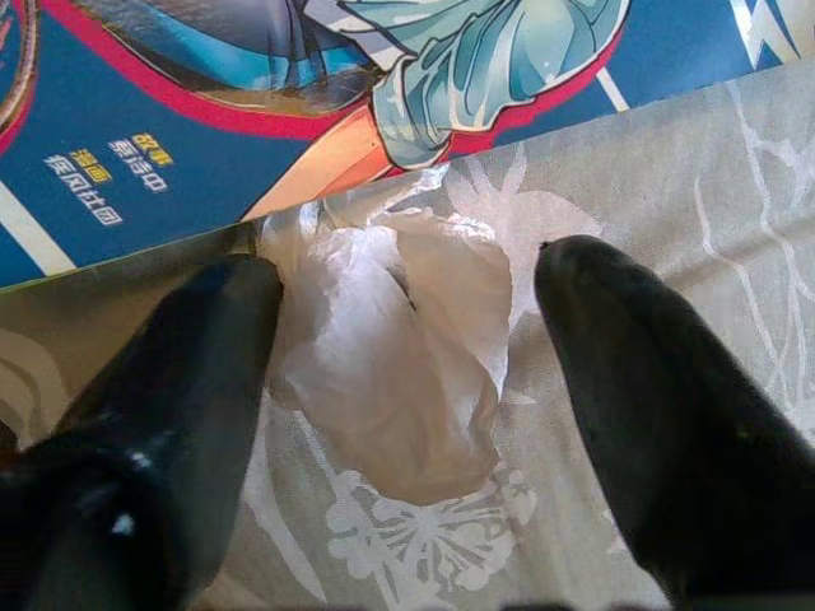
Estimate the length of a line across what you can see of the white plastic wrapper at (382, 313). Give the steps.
Real size ≈ 5.6 cm
Edges: (372, 482), (389, 213)
Size in the image = √((389 - 372)² + (482 - 213)²) = 270 px
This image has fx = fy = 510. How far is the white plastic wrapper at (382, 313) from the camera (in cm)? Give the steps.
Depth = focal length × real size / size in the image = 510 × 5.6 / 270 = 10.6 cm
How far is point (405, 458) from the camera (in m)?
0.102
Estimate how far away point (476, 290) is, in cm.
10.2
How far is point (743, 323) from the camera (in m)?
0.159
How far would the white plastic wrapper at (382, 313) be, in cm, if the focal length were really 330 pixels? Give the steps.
Depth = focal length × real size / size in the image = 330 × 5.6 / 270 = 6.8 cm
